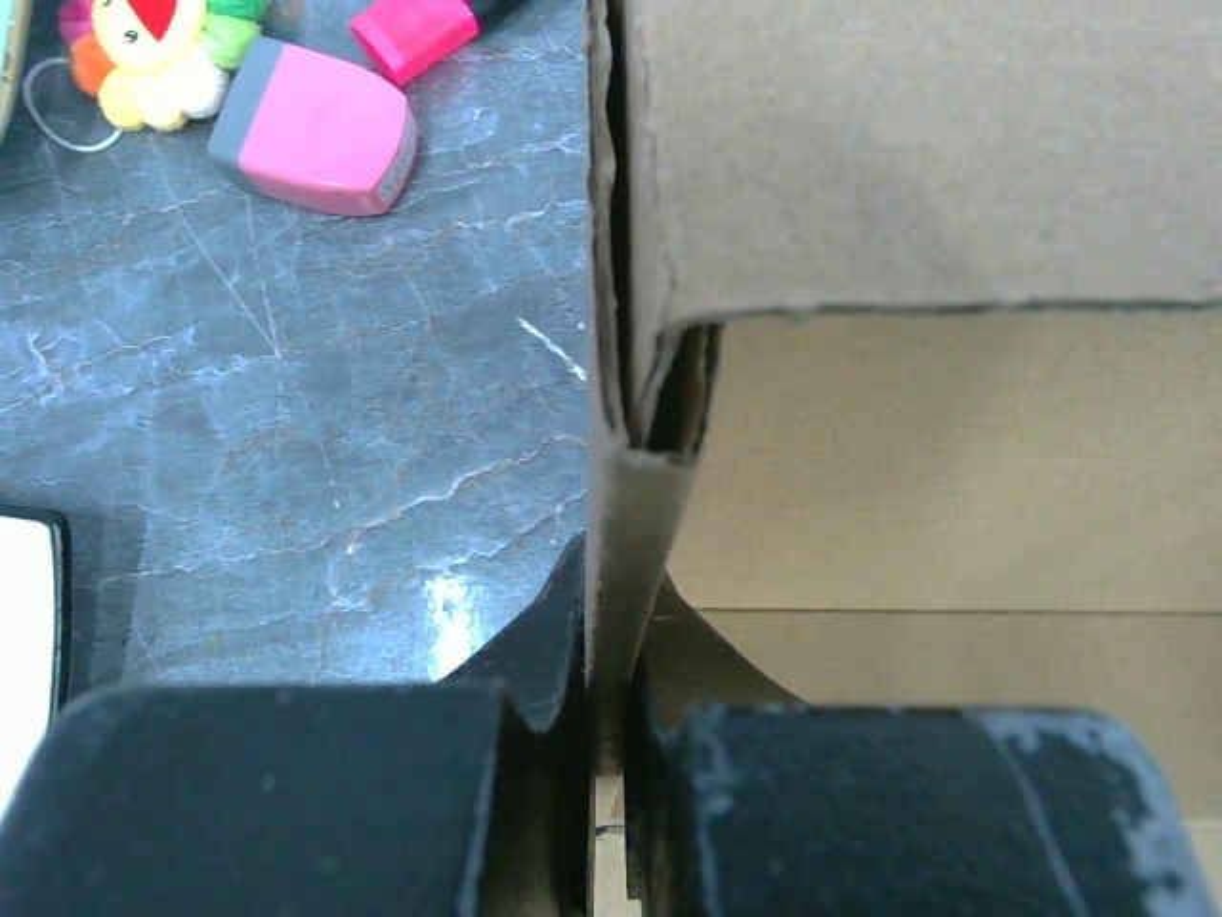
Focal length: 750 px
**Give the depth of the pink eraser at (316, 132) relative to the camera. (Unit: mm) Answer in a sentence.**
The estimated depth of the pink eraser at (316, 132) from the camera is 221 millimeters.

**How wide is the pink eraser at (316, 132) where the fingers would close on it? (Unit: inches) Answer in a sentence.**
The real-world width of the pink eraser at (316, 132) is close to 2.2 inches.

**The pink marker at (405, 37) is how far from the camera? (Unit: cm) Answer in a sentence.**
Looking through the camera, the pink marker at (405, 37) is about 23.2 centimeters away.

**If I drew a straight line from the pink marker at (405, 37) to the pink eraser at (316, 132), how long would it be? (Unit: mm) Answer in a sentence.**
The 3D distance between the pink marker at (405, 37) and the pink eraser at (316, 132) comes to 44 millimeters.

